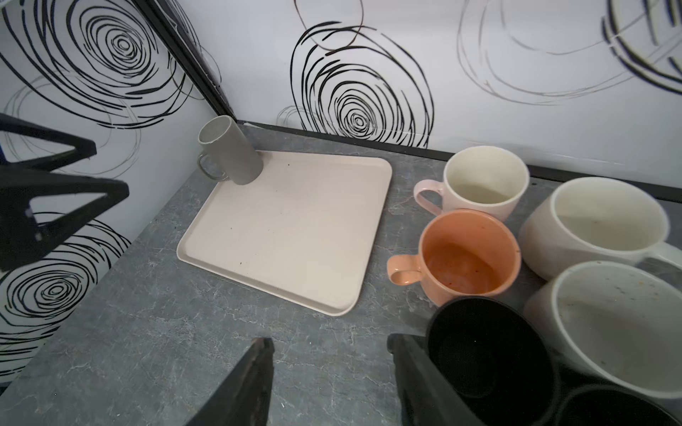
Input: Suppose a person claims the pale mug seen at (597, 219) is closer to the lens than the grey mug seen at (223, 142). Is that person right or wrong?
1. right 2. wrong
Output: 1
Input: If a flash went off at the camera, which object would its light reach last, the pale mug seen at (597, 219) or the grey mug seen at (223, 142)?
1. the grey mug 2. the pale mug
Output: 1
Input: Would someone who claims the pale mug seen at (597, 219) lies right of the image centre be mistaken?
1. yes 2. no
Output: 2
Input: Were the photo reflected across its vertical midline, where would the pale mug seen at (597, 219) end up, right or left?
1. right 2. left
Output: 2
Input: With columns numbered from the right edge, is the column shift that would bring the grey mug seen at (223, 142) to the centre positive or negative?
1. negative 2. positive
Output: 1
